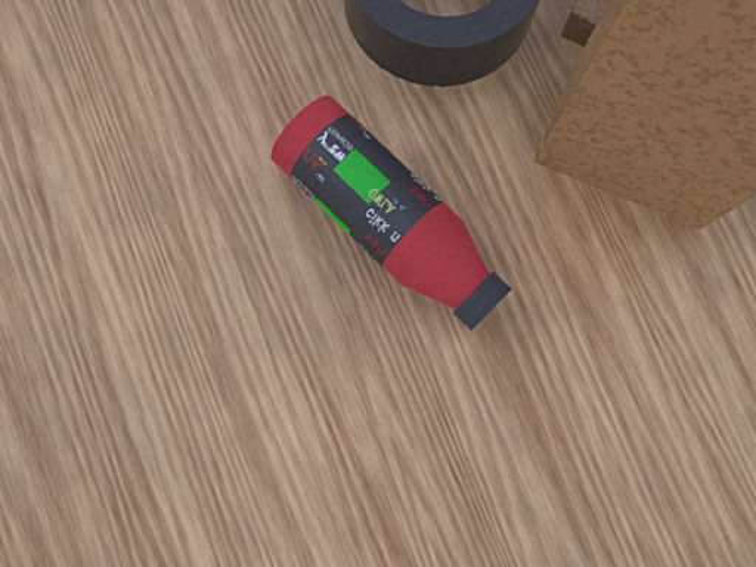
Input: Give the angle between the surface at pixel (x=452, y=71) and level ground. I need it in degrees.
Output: 90°
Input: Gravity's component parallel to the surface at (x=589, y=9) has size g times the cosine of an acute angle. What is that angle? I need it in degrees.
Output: 89°
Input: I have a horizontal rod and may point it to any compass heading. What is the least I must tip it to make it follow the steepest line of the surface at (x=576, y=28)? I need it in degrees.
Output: 90°
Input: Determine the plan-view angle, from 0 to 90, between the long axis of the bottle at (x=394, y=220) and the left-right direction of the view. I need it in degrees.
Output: 45°
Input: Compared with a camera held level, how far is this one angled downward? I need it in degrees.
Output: 80°
